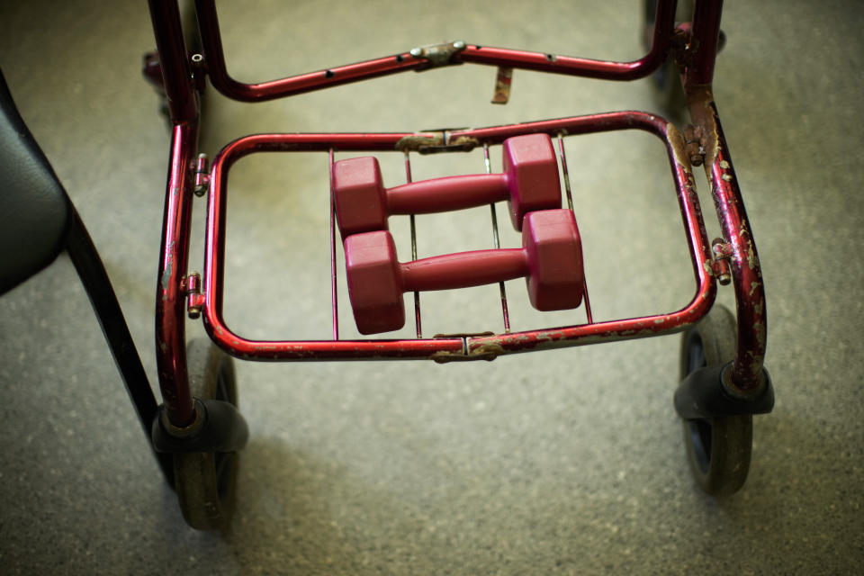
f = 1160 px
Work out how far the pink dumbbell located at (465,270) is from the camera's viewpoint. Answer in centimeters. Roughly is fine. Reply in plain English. 93 centimetres or so.
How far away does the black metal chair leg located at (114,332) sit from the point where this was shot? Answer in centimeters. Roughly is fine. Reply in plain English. The black metal chair leg located at (114,332) sits about 97 centimetres away.
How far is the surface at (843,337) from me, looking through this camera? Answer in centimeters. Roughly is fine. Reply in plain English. Estimated at 126 centimetres.
